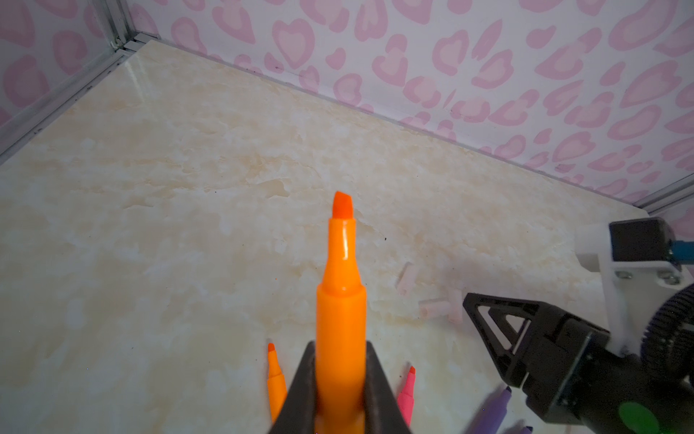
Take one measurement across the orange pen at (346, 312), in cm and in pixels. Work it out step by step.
Real size: about 1.4 cm
Edge pixels: (316, 312), (365, 313)
Apparent size = sqrt((365 - 316)^2 + (313 - 312)^2) = 49 px
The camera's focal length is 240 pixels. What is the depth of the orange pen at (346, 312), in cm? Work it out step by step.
Depth = focal length * real size / apparent size = 240 * 1.4 / 49 = 6.9 cm
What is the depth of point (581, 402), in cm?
16.1
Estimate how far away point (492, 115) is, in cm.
48.9
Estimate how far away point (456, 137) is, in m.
0.532
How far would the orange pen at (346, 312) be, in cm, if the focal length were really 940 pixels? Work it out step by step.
Depth = focal length * real size / apparent size = 940 * 1.4 / 49 = 26.9 cm
